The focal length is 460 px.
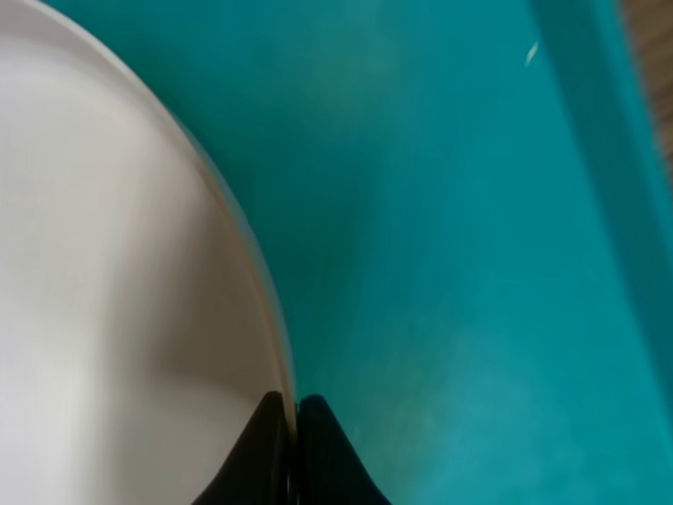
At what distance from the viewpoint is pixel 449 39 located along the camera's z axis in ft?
0.51

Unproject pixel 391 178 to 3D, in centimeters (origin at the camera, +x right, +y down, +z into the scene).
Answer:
(1.9, -2.6, 16.4)

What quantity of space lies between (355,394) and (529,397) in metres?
0.07

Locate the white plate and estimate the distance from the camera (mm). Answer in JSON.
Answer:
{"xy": [55, 253], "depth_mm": 99}

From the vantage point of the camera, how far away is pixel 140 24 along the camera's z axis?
15.1 cm

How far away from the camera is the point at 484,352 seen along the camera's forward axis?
0.583 feet

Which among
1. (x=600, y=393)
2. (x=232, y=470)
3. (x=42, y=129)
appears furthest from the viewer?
(x=600, y=393)

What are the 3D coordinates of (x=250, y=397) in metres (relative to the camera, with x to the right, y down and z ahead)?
(-0.019, 0.033, 0.101)

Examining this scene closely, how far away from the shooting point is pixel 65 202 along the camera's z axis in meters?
0.10

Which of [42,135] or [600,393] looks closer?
[42,135]

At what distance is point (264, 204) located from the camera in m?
0.16

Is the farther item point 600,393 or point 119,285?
point 600,393

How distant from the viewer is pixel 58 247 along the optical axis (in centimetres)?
9.9

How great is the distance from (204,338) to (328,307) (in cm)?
7.7

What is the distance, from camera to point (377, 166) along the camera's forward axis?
0.16 metres

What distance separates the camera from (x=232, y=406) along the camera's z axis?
0.10 m

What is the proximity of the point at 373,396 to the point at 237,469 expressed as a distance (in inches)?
4.93

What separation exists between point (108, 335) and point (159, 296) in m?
0.02
